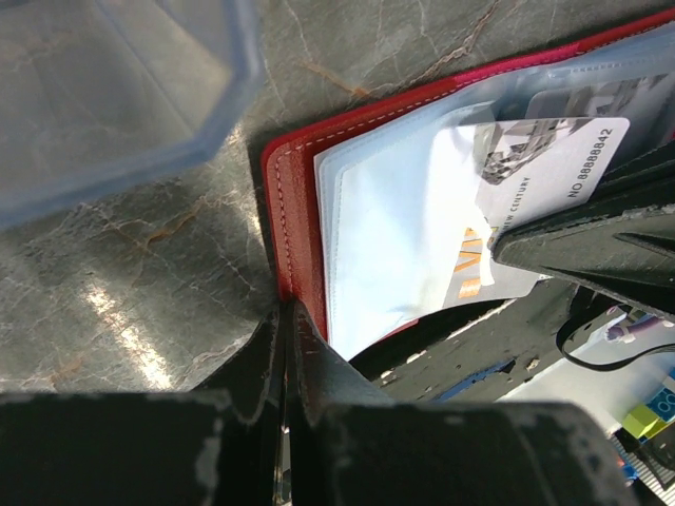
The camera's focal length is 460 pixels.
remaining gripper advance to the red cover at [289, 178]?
Around 0.9 cm to go.
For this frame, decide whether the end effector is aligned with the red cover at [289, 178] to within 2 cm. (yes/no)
No
